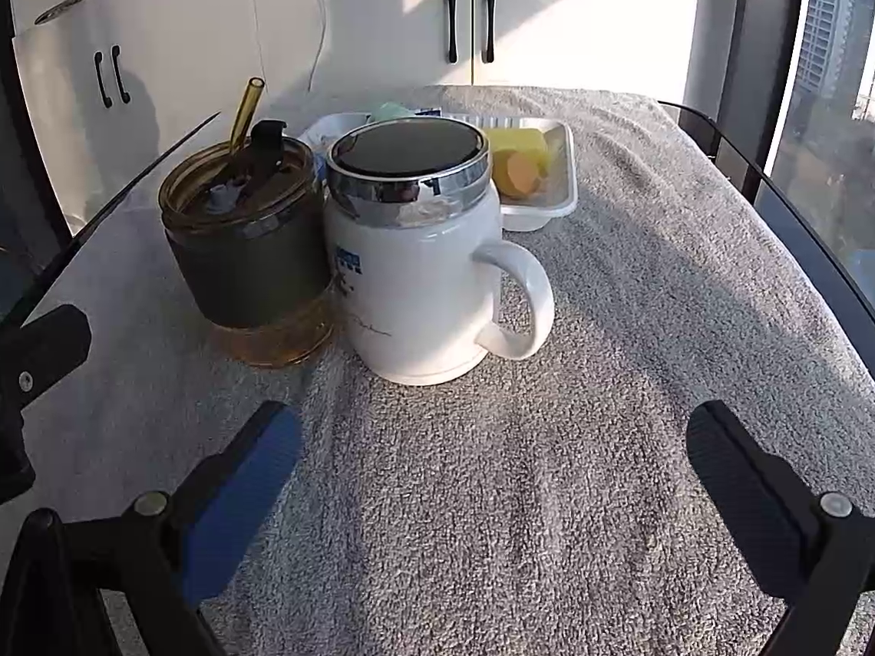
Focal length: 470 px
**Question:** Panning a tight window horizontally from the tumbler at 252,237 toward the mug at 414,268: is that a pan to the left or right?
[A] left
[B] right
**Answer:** B

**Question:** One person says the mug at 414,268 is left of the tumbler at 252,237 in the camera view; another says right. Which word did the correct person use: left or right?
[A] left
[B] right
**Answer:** B

